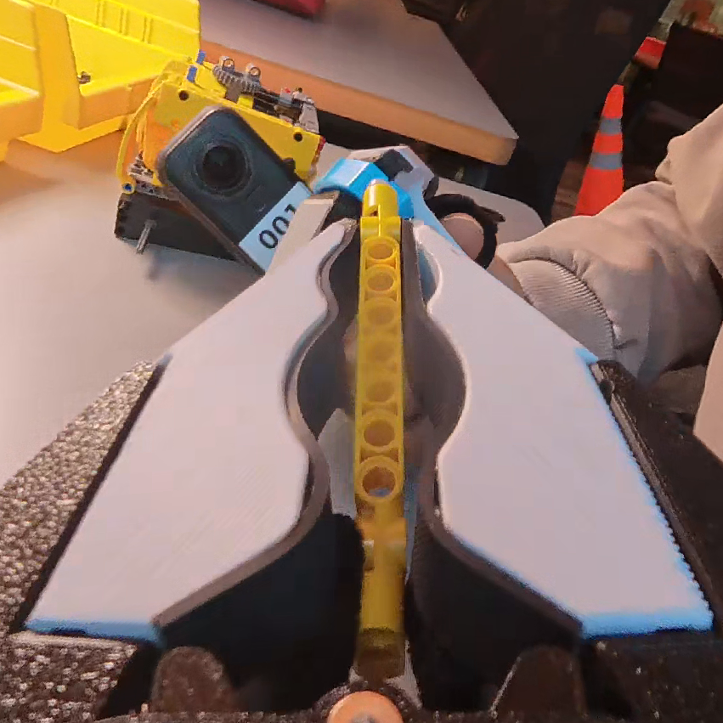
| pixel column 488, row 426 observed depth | 8.6 cm |
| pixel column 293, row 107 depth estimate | 42.9 cm |
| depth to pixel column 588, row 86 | 109.0 cm |
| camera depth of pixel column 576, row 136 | 106.2 cm |
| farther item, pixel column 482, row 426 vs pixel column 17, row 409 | Pixel column 17, row 409 |
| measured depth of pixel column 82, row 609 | 6.8 cm |
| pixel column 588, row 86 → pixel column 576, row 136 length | 10.5 cm |
